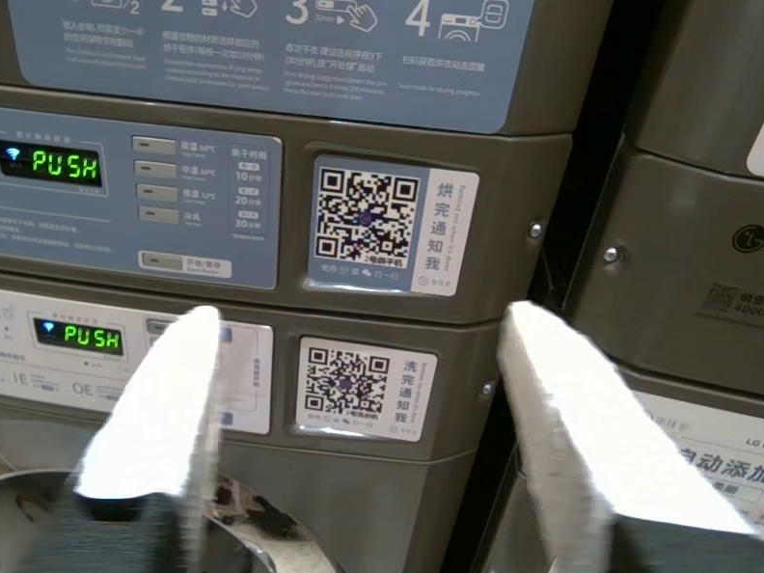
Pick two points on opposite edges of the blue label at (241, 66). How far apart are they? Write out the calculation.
Real size ≈ 28.2 cm
Endpoints: (21, 66), (518, 66)
Apparent size = 518 - 21 = 497 px
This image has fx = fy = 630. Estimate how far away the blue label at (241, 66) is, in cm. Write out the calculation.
Depth = focal length × real size / apparent size = 630 × 28.2 / 497 = 35.7 cm
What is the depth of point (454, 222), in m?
0.39
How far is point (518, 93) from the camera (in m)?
0.35
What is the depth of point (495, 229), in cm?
39.6
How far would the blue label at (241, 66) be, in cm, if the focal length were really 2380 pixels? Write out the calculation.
Depth = focal length × real size / apparent size = 2380 × 28.2 / 497 = 135.0 cm
